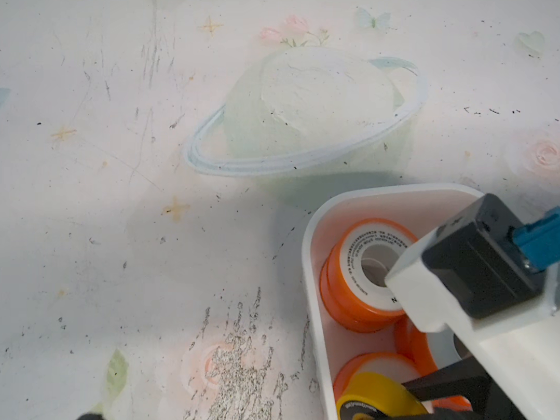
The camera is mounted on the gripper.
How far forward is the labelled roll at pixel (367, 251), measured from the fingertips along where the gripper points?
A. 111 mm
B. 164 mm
B
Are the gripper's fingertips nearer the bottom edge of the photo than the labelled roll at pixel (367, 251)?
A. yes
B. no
A
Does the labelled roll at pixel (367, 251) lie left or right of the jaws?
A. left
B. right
B
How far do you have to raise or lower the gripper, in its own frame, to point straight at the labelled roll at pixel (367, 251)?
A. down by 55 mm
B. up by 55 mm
A
